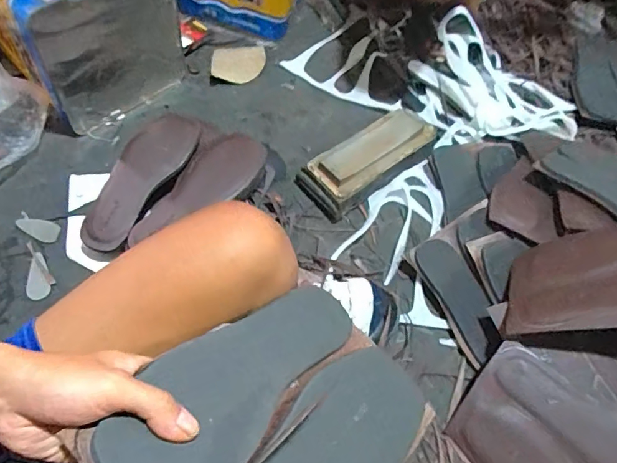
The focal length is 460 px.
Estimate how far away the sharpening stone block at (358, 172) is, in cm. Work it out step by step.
Opposite edges: (311, 200), (417, 116)
True size ≈ 22.7 cm
Size in pixels = √((417 - 311)² + (200 - 116)²) = 135 px
Distance from the camera = focal length × true size / size in pixels = 460 × 22.7 / 135 = 77.3 cm
